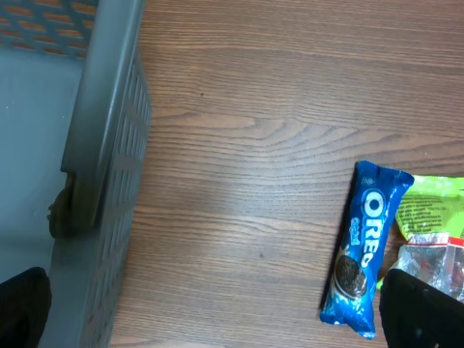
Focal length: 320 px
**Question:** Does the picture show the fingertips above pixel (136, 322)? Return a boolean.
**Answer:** True

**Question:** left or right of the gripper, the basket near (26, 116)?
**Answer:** left

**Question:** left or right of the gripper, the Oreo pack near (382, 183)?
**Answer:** right

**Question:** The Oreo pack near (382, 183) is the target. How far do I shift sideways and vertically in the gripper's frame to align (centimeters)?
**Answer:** right: 20.0; down: 9.7

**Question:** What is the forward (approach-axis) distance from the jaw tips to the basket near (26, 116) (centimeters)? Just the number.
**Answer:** 30.3

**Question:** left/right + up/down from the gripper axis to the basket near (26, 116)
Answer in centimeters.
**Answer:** left: 22.6; down: 3.2

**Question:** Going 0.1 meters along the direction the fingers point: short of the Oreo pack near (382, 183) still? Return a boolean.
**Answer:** True

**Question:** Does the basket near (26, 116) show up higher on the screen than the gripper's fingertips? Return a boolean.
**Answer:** True

